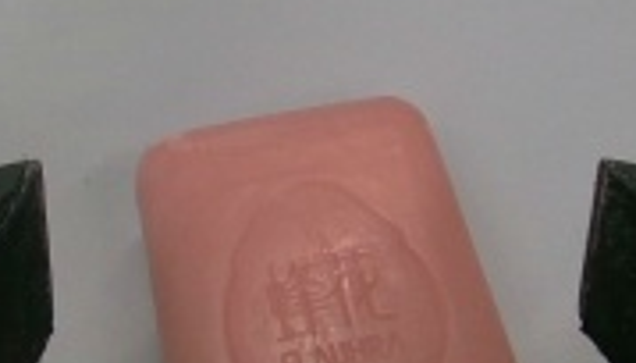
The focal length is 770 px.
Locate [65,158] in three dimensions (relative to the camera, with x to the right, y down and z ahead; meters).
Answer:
(-0.053, -0.005, 0.157)

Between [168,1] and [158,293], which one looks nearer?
[158,293]

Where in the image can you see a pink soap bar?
(346, 332)

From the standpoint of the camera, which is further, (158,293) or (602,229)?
(158,293)

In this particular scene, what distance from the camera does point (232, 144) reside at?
0.13 meters

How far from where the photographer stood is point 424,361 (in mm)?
115

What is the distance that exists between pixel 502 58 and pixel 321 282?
82 millimetres

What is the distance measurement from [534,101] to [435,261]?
0.06 meters

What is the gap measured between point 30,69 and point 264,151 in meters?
0.07

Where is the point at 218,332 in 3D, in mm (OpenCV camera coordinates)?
(-15, 23, 115)

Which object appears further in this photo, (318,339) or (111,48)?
(111,48)

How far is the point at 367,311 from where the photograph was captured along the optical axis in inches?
4.62

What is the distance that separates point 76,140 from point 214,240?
0.178ft

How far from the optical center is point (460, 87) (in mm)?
172

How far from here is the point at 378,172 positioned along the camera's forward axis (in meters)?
0.13

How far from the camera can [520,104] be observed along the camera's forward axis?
6.74 inches

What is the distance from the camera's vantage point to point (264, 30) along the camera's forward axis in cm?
17.6

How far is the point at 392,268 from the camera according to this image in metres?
0.12
